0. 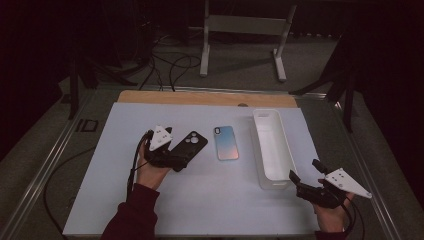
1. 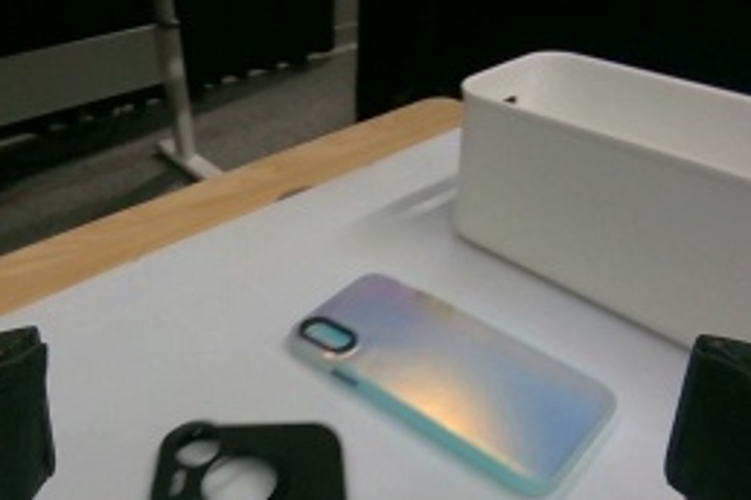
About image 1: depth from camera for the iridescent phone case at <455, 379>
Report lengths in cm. 29.7
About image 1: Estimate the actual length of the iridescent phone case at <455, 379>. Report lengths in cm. 14.2
